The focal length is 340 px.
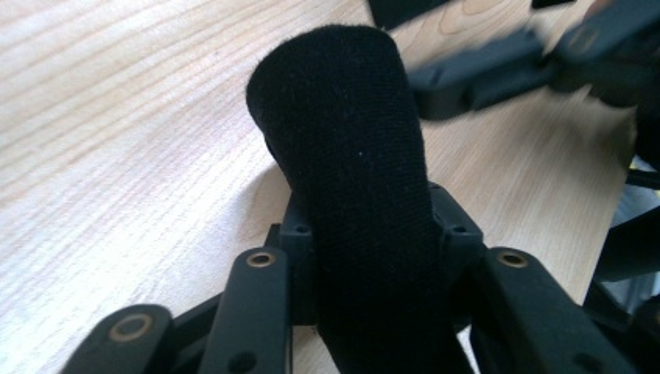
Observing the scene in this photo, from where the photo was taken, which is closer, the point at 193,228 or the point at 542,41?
the point at 542,41

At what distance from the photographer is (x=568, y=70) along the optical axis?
0.092 m

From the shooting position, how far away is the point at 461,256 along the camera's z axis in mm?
74

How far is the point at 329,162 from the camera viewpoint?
0.071 meters

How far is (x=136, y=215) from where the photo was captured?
109mm

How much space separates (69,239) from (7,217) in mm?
17

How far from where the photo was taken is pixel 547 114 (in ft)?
0.625

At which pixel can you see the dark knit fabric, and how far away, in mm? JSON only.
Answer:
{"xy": [347, 178], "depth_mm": 71}

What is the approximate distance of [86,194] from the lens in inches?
4.18

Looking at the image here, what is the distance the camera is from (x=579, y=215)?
171mm

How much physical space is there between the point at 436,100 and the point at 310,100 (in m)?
0.048

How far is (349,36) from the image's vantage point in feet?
0.228

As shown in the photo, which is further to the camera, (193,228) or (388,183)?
(193,228)

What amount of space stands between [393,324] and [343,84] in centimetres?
5.2

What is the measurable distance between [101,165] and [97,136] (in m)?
0.011

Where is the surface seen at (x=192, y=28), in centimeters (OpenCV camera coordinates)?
(-5.7, -6.5, 13.8)

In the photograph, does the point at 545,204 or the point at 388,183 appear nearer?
the point at 388,183

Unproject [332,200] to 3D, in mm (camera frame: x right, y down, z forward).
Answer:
(0, 3, 72)
